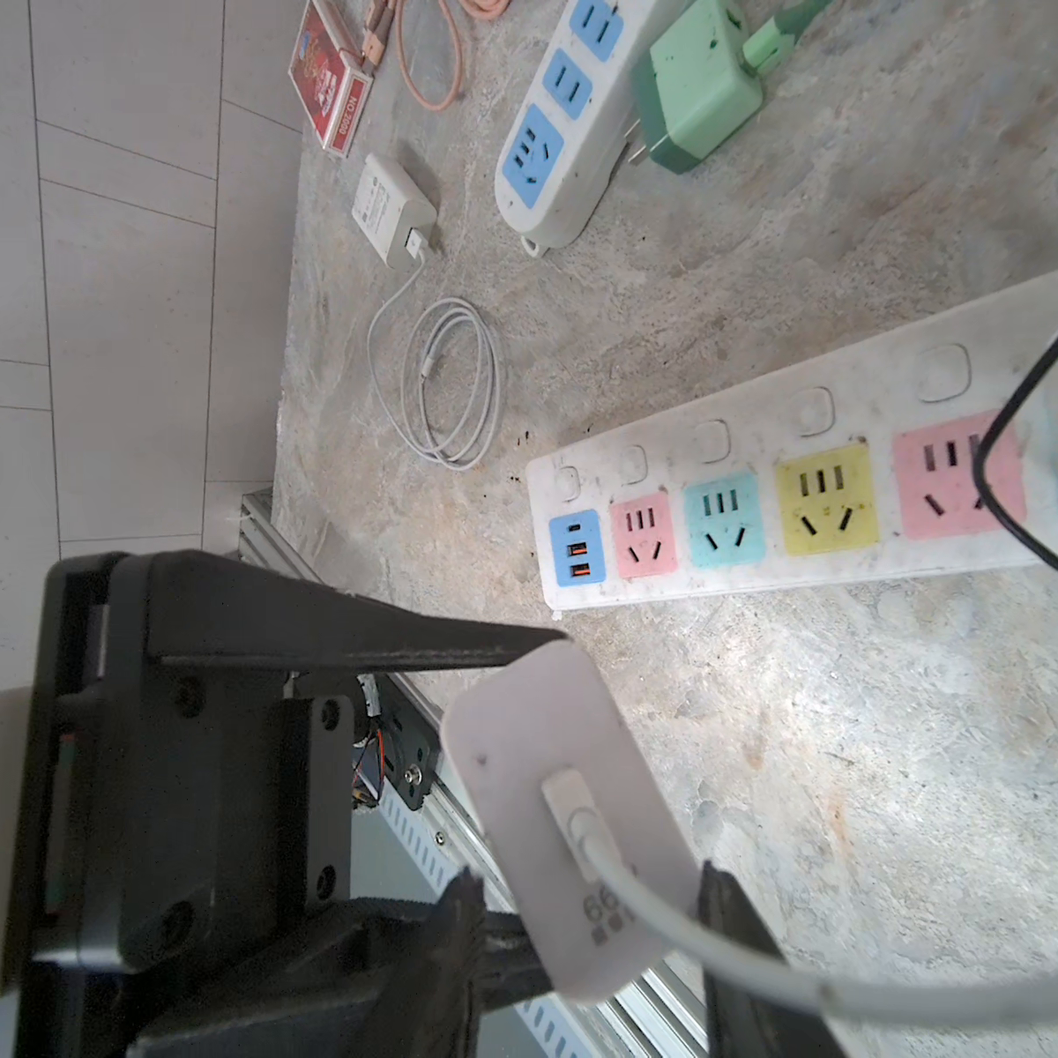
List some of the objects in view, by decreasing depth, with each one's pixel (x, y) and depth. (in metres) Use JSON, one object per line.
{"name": "red box", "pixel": [325, 71], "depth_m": 0.460}
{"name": "coiled white cable", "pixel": [463, 447], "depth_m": 0.420}
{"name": "white power adapter", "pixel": [388, 207], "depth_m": 0.407}
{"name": "white power strip", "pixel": [561, 152], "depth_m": 0.297}
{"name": "green charger", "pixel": [699, 82], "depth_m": 0.245}
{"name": "white power adapter", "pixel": [540, 748], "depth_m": 0.104}

